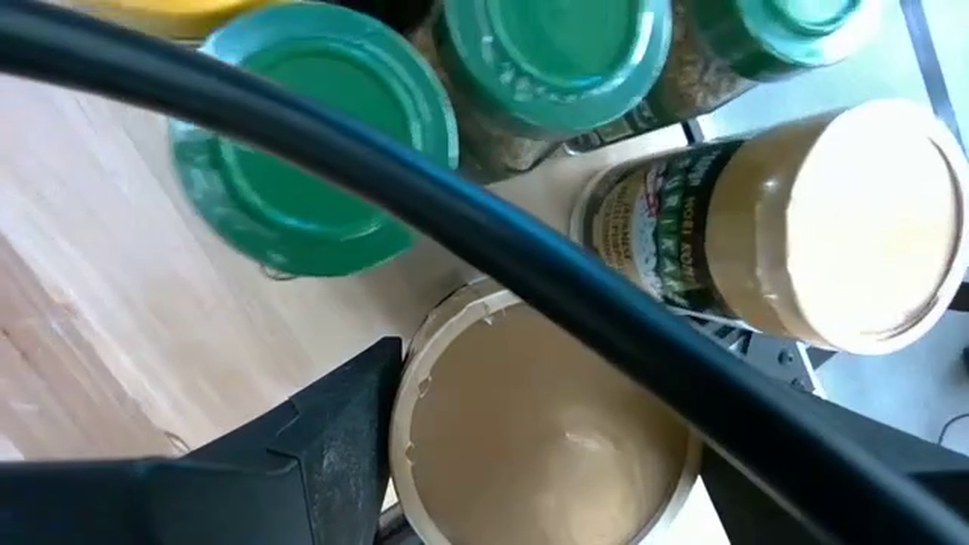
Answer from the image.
How much up or down, in gripper terms, separates the jaws' aim from the tan lid at pixel (856, 211) (centimetres)? Reply in plain English.
3.1 centimetres up relative to the gripper axis.
tcp to the small jar at pixel (748, 43) along the approach axis, how far
[centimetres] Reply in plain English.
It's 1.8 centimetres.
Relative to my fingertips, how far to the side is the tan-lidded jar at pixel (789, 229) (centimetres)? Reply in plain English.
Roughly 5.5 centimetres to the right.
What left/right and up/down correction puts the small jar at pixel (748, 43) dead ahead of the jaws (centimetres)? Reply in plain English.
Move 4.4 centimetres to the right and 6.6 centimetres up to align with the small jar at pixel (748, 43).
how far forward along the approach axis is the tan lid at pixel (856, 211) relative to the finger tips
[centimetres] Reply in plain English.
Roughly 1.3 centimetres.
Looking at the wrist camera feed, what's the up/down separation between the tan-lidded jar at pixel (789, 229) and the gripper's pointing line (centimetres)? Reply in plain English.
Approximately 2.8 centimetres up.
